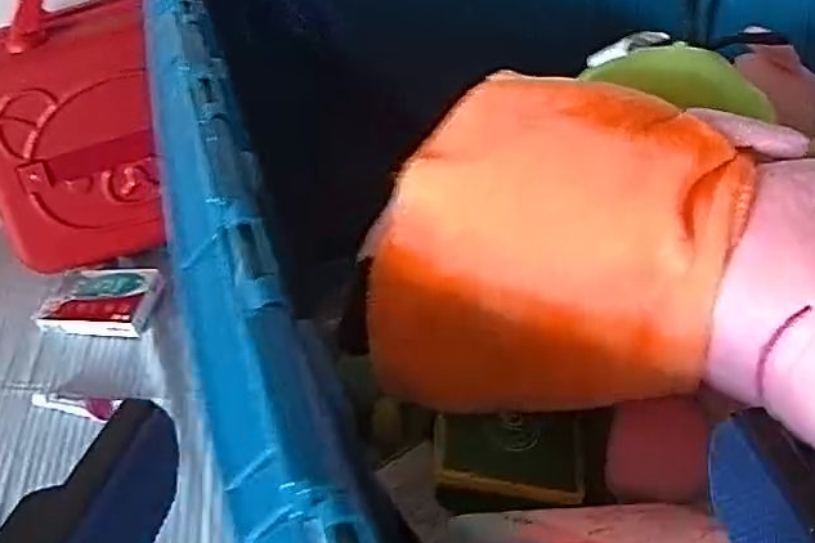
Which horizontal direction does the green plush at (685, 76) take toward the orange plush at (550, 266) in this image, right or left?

Left

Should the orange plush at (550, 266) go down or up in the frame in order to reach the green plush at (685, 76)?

Up

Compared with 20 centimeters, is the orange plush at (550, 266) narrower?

Yes

